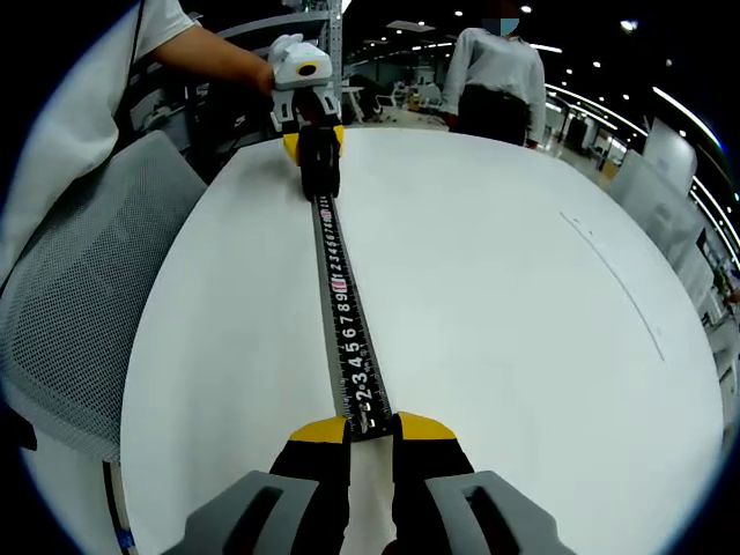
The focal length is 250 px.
estimated depth of the blade at pixel (x=341, y=301):
6.6 in
foreground pick, the case at pixel (x=317, y=175) vs the surface at (x=387, y=498):
The surface at (x=387, y=498)
sensor-to-surface at (x=333, y=422) distance:
3.7 in
farthest of the surface at (x=280, y=195) and the surface at (x=275, y=452):
The surface at (x=280, y=195)
more remote of the surface at (x=402, y=267) and the surface at (x=522, y=467):
The surface at (x=402, y=267)
the surface at (x=361, y=242) camera range:
8.6 in
the surface at (x=280, y=195) to the case at pixel (x=317, y=175) dist:
2.7 in
